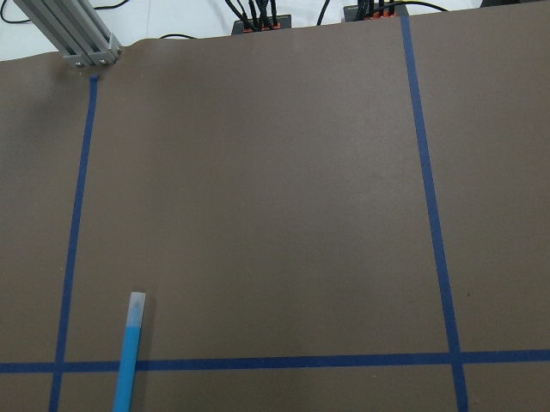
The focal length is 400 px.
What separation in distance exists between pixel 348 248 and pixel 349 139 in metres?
0.126

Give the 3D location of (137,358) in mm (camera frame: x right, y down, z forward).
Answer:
(-140, 156, 402)

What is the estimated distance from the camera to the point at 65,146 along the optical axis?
49.5 centimetres

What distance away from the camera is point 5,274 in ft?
1.474

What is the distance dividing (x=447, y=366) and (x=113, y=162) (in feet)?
1.390

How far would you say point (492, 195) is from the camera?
41.2 cm

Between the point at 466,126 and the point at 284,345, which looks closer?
the point at 284,345

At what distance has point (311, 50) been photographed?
49.5 centimetres

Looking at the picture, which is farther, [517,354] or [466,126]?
[466,126]

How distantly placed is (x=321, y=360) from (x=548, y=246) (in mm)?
249

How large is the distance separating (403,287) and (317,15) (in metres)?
0.465

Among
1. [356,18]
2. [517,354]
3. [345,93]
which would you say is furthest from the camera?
[356,18]

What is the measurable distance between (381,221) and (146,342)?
274mm

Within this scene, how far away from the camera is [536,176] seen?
41.2cm

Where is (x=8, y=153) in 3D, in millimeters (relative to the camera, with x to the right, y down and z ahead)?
(-340, -65, 503)

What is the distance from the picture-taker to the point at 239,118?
47.7cm

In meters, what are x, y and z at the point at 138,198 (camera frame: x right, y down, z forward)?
(-0.158, -0.007, 0.460)

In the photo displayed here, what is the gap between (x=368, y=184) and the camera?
0.432m

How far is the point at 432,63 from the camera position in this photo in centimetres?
46.9

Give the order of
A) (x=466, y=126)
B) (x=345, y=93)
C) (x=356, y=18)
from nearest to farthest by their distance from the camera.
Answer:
(x=466, y=126) → (x=345, y=93) → (x=356, y=18)

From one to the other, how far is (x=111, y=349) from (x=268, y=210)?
0.715 ft

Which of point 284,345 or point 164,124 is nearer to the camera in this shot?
point 284,345

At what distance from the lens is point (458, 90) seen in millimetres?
454
